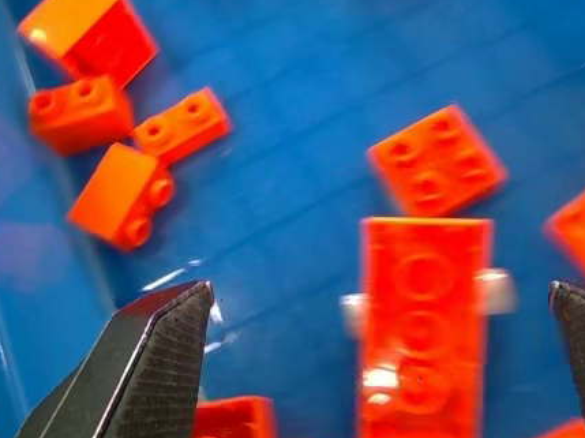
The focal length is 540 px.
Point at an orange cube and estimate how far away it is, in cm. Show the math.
Position in the image: (131, 183)
Edges: (101, 238), (147, 156)
Size in the image = √((147 - 101)² + (238 - 156)²) = 94 px
True size ≈ 3.1 cm
Distance = focal length × true size / size in the image = 540 × 3.1 / 94 = 17.8 cm
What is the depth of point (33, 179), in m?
0.172
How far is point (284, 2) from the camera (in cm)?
20.8
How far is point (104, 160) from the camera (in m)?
0.182
